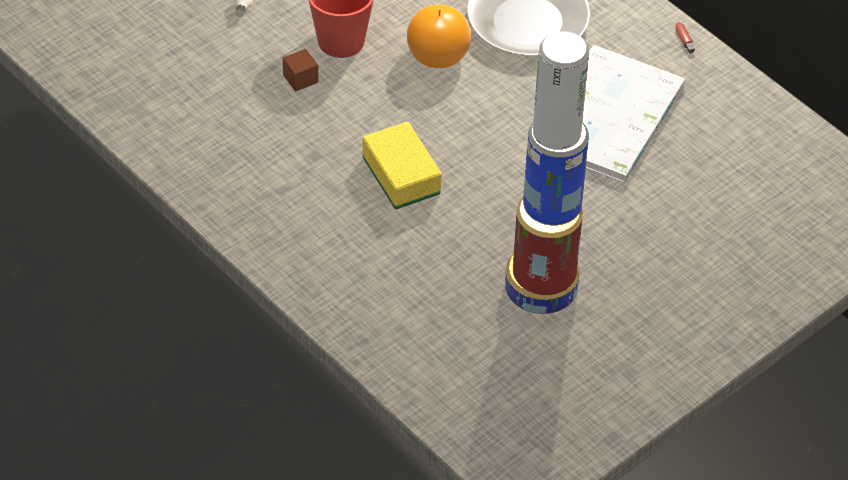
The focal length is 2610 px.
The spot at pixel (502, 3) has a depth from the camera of three hundred thirty-two centimetres.
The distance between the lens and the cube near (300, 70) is three hundred nineteen centimetres.
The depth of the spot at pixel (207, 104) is three hundred twenty centimetres.
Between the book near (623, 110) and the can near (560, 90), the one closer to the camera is the can.
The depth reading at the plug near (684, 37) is three hundred twenty-eight centimetres.
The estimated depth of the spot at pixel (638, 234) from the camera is three hundred eight centimetres.
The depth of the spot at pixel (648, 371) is two hundred ninety-five centimetres.
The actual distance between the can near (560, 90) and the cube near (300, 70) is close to fifty-six centimetres.
